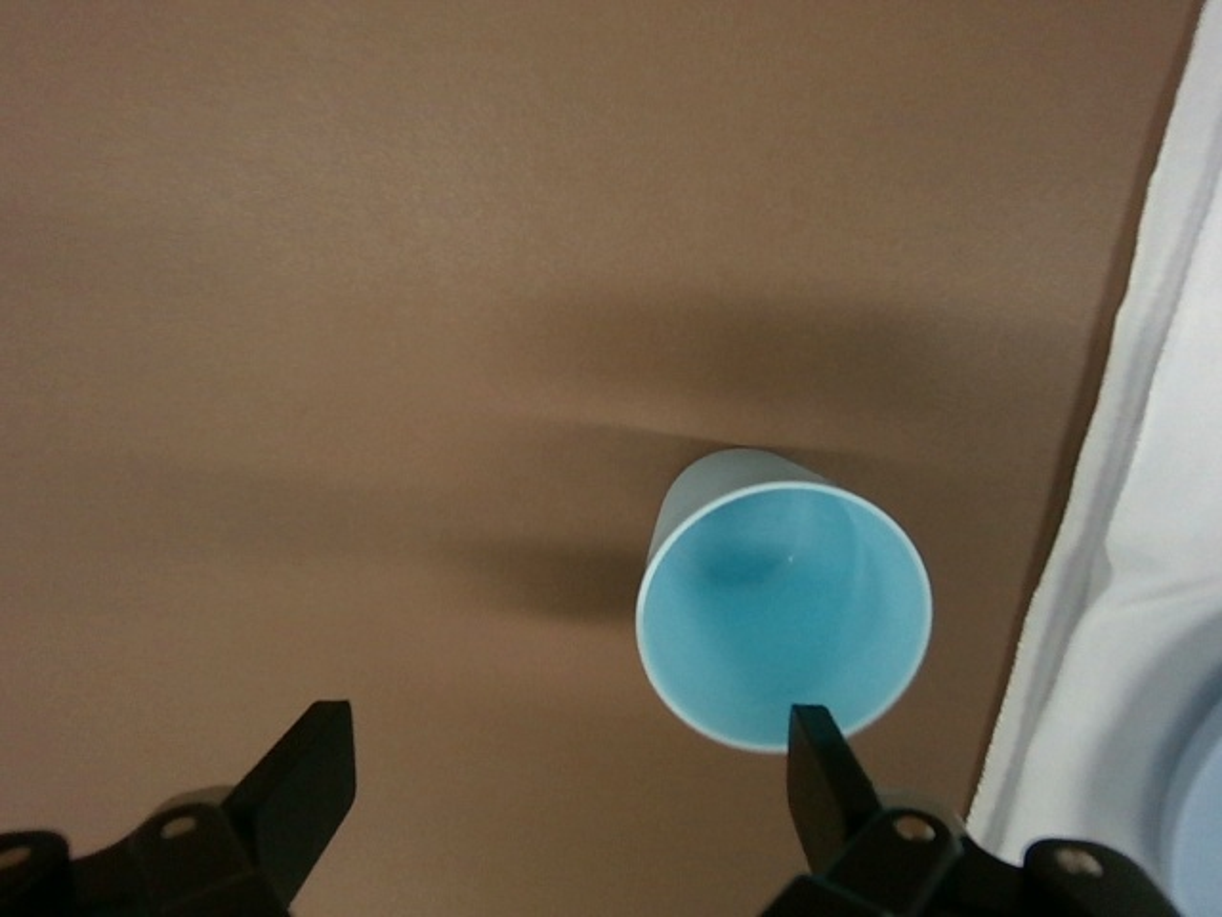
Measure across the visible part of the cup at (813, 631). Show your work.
Physical size ≈ 8.1 cm
Edge pixels: (650, 549), (909, 679)
Apparent size = √((909 - 650)² + (679 - 549)²) = 290 px
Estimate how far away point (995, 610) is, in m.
0.279
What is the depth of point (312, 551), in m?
0.271
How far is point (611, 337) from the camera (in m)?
0.253
